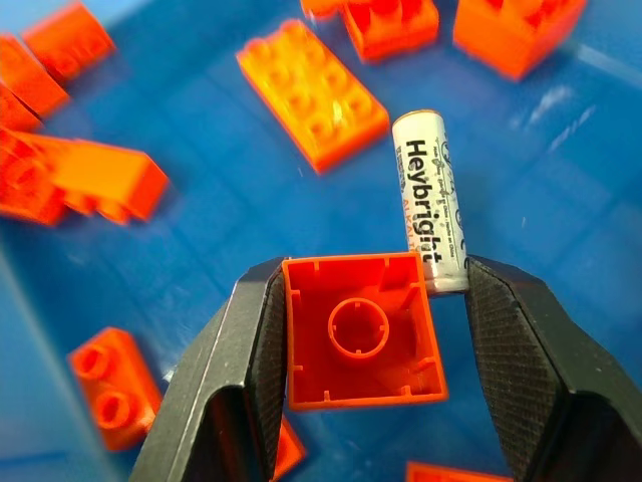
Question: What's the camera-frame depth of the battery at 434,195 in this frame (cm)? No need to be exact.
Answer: about 11 centimeters

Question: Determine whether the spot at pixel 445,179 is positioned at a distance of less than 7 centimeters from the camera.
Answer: no

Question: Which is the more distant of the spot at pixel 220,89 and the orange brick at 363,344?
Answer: the spot at pixel 220,89

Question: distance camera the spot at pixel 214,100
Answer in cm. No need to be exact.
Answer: about 17 centimeters

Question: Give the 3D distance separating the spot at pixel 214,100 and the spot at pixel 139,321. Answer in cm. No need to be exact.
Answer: about 10 centimeters

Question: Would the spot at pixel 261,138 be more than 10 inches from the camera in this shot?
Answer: no

